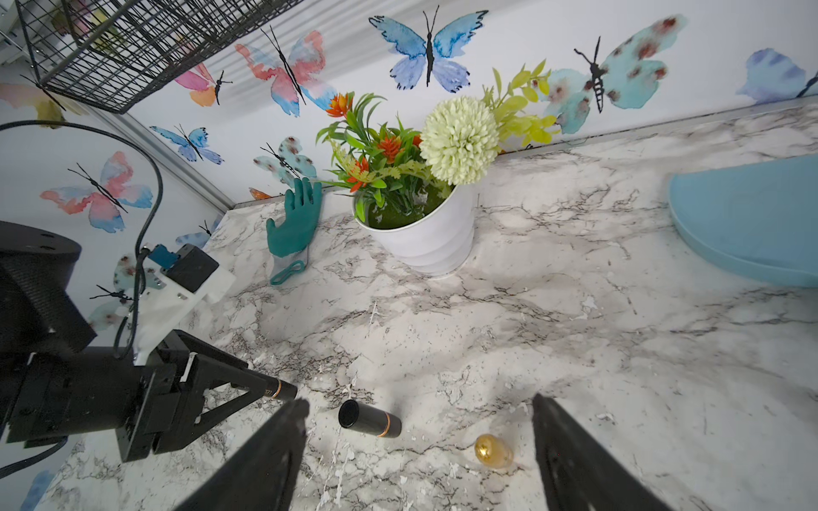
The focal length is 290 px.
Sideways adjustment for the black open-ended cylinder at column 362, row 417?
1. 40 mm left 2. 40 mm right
1
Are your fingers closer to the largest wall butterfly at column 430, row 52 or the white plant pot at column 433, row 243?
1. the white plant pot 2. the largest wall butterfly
1
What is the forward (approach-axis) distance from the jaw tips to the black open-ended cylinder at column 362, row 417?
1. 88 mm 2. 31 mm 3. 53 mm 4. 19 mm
1
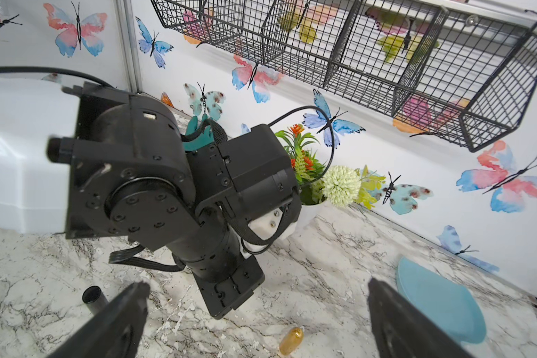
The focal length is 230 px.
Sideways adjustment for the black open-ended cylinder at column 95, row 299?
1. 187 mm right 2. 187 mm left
2
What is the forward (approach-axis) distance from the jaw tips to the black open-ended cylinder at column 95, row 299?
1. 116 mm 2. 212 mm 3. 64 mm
1
